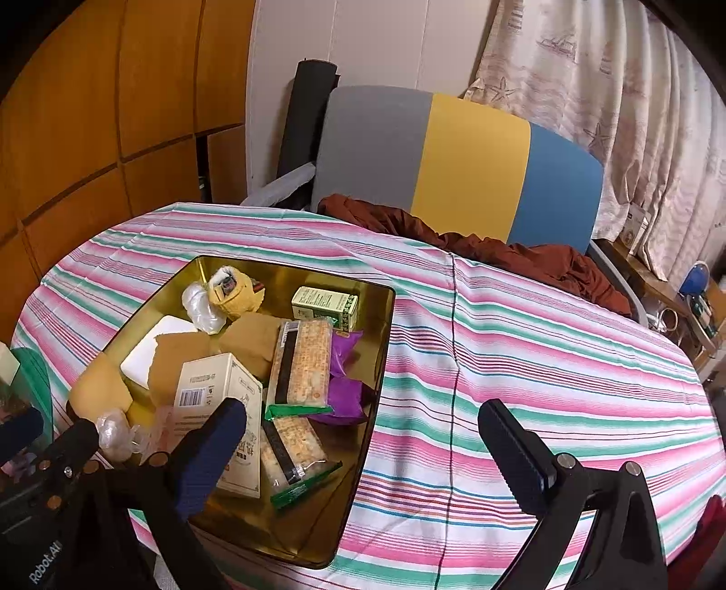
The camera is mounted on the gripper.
Is the distance from the camera to the point at (473, 415) smaller than the distance from the camera to the rust-brown cloth at (499, 252)? Return a boolean.
True
From the viewpoint of this shot, is the point at (287, 434) under 30 centimeters away? Return a boolean.
True
How far off is the point at (393, 548) from whoever took this picture?
Around 15.4 centimeters.
Work out how far the point at (139, 448) is from the camera's viewpoint.
Around 15.4 centimeters.
I want to know how far the point at (163, 165) is from the camera.
Around 69.2 centimeters.
What's the camera's distance to the point at (246, 305)?
Around 28.6 centimeters.
What's the straight distance from the rust-brown cloth at (499, 252) over to the point at (473, 415)?
Around 35.6 centimeters.
